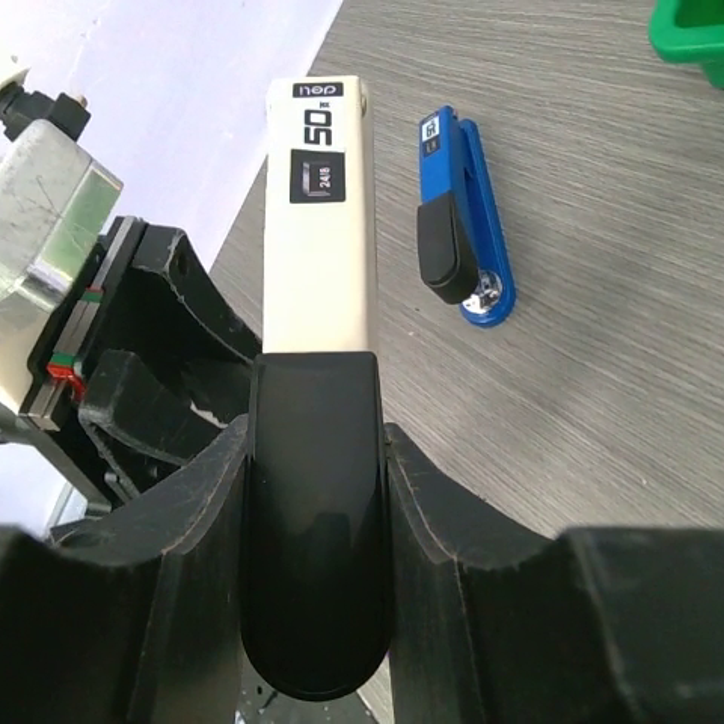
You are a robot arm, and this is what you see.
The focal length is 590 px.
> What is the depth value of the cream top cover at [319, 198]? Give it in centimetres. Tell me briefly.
Maybe 13.5 centimeters.
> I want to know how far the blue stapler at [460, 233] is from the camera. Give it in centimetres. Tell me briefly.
34.1 centimeters.
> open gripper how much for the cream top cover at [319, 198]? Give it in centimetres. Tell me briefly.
I'd estimate 2.4 centimeters.
